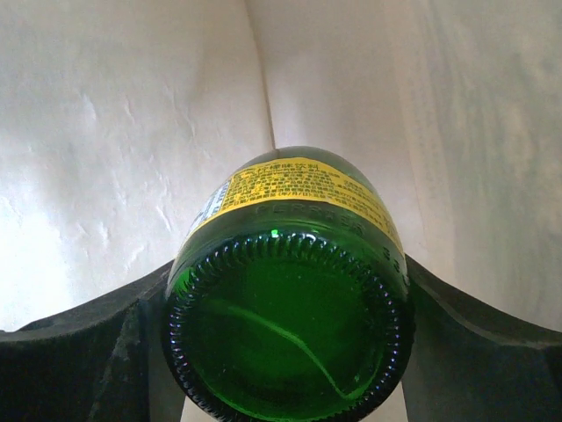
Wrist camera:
Which is farther from the spot the photo was taken from, the point at (227, 154) or the point at (336, 196)? Answer: the point at (227, 154)
does the point at (234, 404) sit closer to the lens than the point at (482, 136) does Answer: yes
distance camera the point at (87, 33) Answer: roughly 233 mm
Depth estimate for the point at (375, 244), please. Answer: roughly 86 mm
